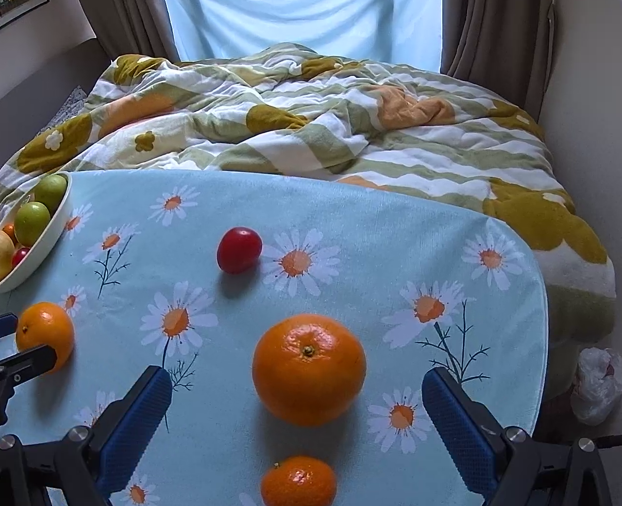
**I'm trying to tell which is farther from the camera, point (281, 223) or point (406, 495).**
point (281, 223)

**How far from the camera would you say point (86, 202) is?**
~30.0 centimetres

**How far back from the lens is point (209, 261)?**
~22.3 centimetres

